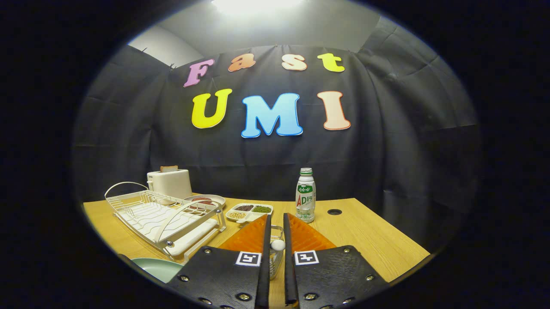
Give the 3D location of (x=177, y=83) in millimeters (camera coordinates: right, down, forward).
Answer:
(-878, -759, 785)

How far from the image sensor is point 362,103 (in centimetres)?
69.3

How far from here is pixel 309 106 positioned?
73.9 centimetres

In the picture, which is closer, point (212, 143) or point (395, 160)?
point (395, 160)

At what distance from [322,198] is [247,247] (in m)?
0.721

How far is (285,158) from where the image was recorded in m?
0.748

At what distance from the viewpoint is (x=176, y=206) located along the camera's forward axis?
45.7 centimetres

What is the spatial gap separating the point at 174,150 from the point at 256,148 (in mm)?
597

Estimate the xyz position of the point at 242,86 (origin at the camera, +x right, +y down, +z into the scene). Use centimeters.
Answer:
(-23.5, -54.8, 76.7)

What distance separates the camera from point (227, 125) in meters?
0.768

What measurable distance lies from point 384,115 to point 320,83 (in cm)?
45.6

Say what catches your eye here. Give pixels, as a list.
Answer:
- spoon (277, 244)

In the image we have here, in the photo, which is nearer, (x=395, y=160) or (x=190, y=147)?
(x=395, y=160)

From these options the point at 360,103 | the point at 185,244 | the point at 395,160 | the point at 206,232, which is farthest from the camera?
the point at 360,103

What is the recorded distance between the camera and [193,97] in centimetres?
78.2

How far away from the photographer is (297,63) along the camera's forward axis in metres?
0.750

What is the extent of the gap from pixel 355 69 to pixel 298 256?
118.7 cm

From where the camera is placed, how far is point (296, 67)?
0.750m
